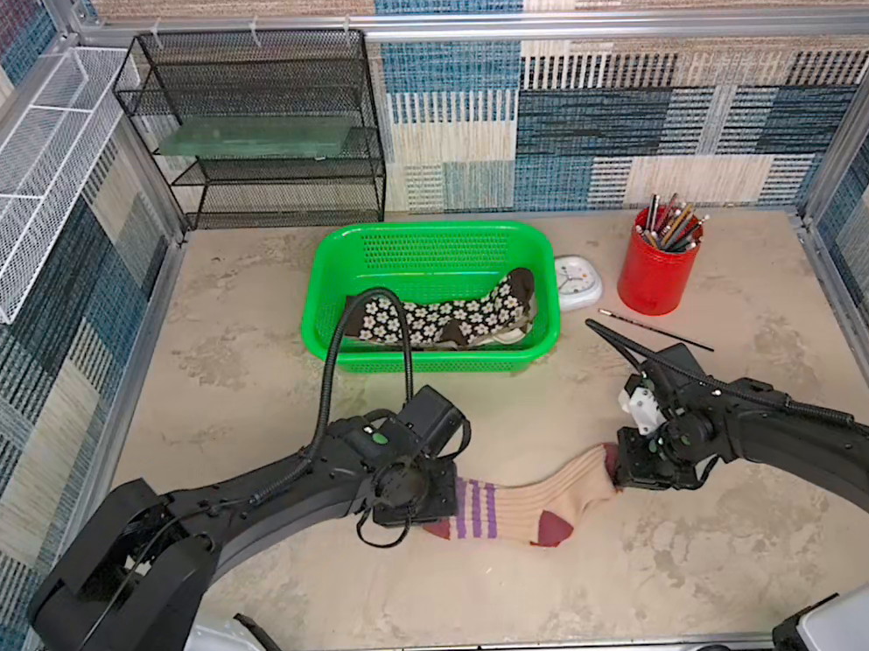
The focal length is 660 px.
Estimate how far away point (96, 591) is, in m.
0.45
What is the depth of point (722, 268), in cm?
114.3
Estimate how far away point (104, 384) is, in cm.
102.9
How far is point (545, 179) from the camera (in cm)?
121.4
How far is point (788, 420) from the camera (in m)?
0.60
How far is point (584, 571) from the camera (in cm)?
84.4
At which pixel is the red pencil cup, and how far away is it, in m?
(660, 253), 0.983 m
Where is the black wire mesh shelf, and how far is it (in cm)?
(254, 123), 108.5 cm
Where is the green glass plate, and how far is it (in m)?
(310, 135), 1.088 m
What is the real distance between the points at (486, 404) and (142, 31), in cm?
73.3
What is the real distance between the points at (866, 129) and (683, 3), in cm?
40.0
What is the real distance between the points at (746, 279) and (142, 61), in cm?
100.8
